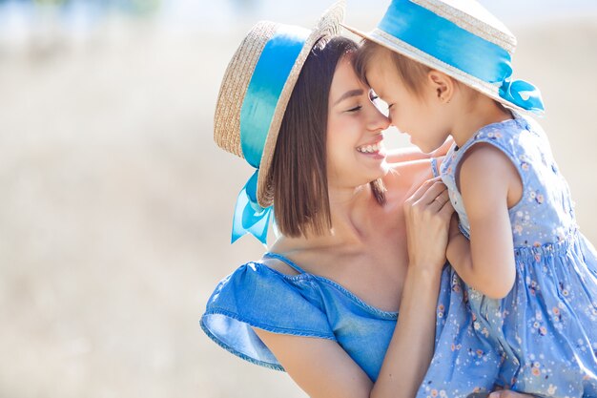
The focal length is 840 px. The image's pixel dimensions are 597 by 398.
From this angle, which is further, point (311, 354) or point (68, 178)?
point (68, 178)

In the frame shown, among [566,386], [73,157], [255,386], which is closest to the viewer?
[566,386]

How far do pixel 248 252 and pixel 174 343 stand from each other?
1.75 meters

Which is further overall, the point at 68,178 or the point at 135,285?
the point at 68,178

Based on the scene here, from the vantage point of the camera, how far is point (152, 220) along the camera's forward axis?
867 centimetres

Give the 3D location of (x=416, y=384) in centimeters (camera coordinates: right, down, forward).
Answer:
(31, 49, 224)

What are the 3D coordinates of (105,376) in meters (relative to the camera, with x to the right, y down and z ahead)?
(-1.44, 1.32, 6.24)

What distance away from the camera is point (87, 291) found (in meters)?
7.23

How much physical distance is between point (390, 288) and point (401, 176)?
17.1 inches

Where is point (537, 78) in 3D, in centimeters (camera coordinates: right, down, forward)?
(394, -198, 1383)

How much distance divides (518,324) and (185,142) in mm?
8372

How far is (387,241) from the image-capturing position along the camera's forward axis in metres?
2.58

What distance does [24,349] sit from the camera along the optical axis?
21.3ft

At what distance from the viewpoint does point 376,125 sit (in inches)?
95.2

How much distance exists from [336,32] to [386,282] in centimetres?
79

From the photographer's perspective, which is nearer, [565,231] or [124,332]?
[565,231]

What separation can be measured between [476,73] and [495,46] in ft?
0.29

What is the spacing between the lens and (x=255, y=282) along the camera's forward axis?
2.48 metres

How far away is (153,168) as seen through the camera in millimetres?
9695

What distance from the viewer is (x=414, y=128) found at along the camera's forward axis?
2.24m

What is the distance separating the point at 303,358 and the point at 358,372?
157mm

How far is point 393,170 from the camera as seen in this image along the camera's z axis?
275 cm

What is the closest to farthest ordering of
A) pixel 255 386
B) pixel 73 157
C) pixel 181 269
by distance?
pixel 255 386 → pixel 181 269 → pixel 73 157
